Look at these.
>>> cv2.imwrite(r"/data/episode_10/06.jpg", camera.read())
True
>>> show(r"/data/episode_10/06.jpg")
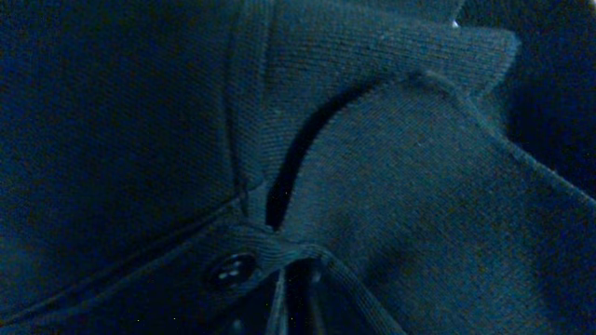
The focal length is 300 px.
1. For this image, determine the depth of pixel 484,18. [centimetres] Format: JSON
{"value_cm": 14.5}
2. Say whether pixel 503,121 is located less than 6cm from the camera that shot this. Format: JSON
{"value": false}
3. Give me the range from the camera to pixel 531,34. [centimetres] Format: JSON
{"value_cm": 14.6}
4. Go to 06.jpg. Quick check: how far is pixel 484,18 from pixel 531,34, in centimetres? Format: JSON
{"value_cm": 2.4}
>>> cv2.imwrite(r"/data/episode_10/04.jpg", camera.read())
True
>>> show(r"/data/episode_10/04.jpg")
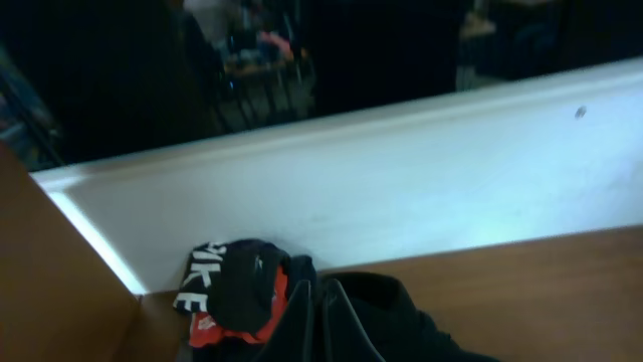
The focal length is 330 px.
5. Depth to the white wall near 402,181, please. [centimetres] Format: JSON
{"value_cm": 68.3}
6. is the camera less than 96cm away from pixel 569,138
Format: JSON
{"value": true}
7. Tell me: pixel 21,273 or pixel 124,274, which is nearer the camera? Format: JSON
{"value": "pixel 21,273"}
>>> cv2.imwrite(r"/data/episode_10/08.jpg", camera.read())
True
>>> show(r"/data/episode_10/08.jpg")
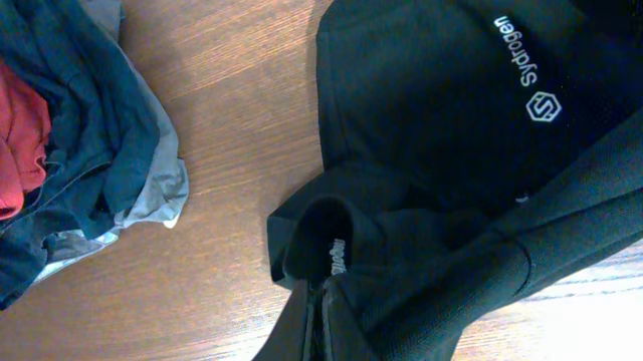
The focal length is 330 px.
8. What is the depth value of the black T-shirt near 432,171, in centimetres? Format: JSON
{"value_cm": 26.4}
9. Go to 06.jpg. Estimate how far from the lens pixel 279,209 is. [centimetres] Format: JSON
{"value_cm": 9.6}
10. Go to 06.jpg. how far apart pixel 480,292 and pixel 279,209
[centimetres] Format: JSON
{"value_cm": 6.6}
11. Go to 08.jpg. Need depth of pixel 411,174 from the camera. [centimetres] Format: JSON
{"value_cm": 26.8}
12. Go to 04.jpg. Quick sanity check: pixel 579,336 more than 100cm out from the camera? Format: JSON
{"value": false}
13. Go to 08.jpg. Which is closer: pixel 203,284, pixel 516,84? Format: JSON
{"value": "pixel 516,84"}
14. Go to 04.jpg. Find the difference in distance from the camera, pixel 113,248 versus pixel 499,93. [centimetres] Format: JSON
{"value_cm": 17.8}
